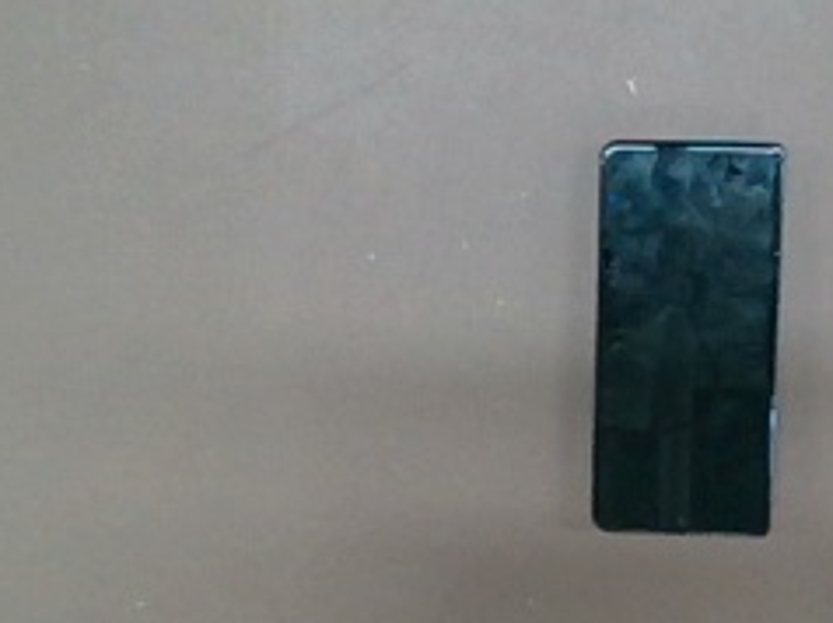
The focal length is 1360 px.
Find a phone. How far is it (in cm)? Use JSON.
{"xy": [687, 208], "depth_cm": 53.2}
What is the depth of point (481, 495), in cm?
55.6
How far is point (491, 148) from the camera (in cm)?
53.8
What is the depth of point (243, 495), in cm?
55.8
